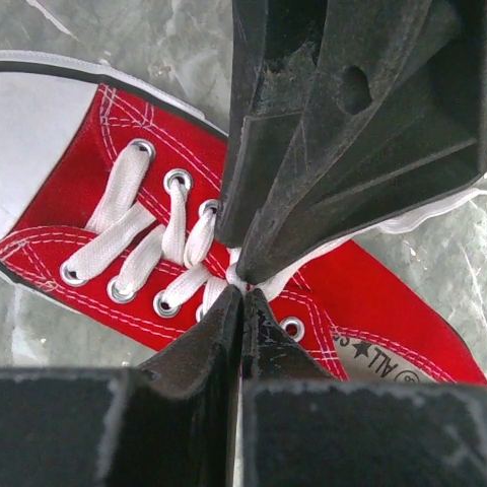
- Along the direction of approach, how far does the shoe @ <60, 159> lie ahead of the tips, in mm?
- ~30 mm
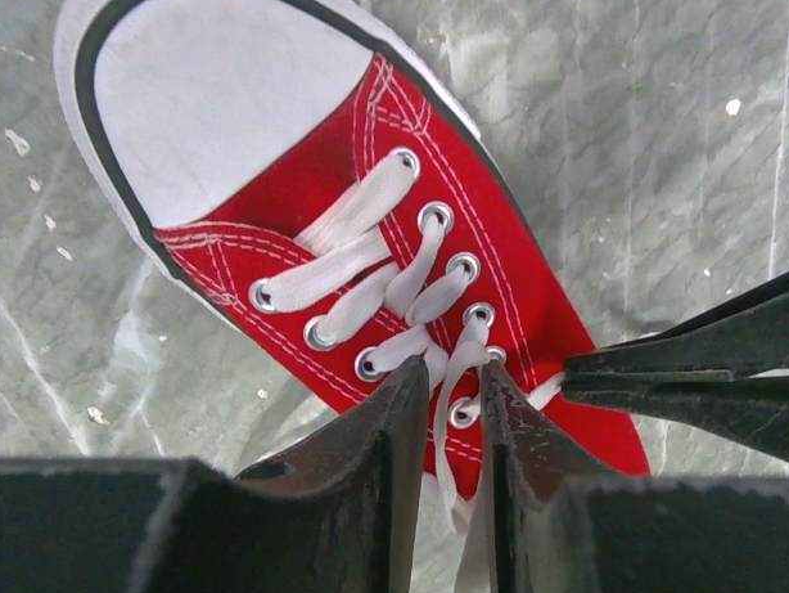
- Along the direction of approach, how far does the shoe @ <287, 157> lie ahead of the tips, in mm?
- ~26 mm
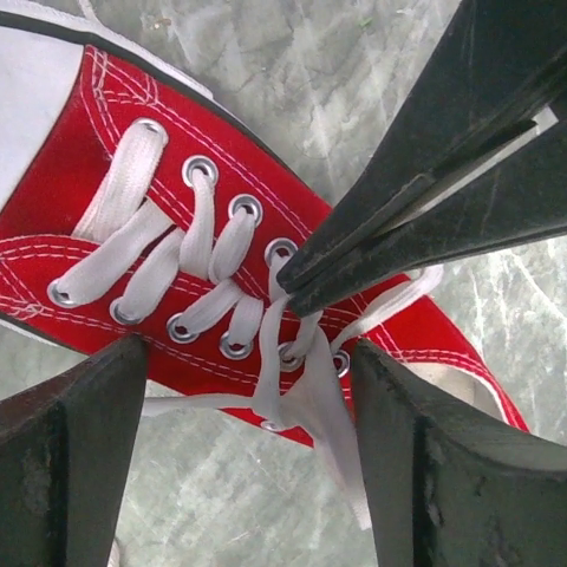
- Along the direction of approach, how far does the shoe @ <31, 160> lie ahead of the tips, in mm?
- ~21 mm
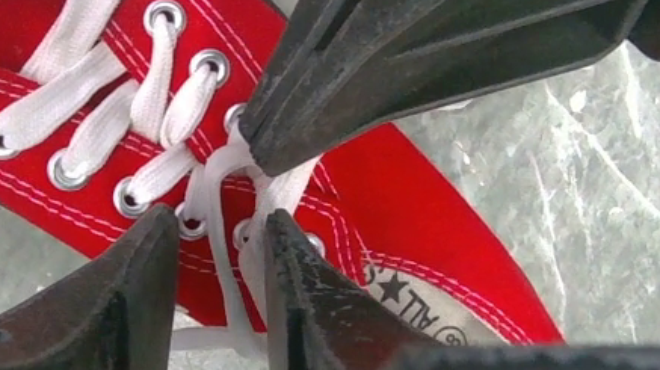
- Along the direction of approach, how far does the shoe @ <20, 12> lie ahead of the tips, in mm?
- ~34 mm
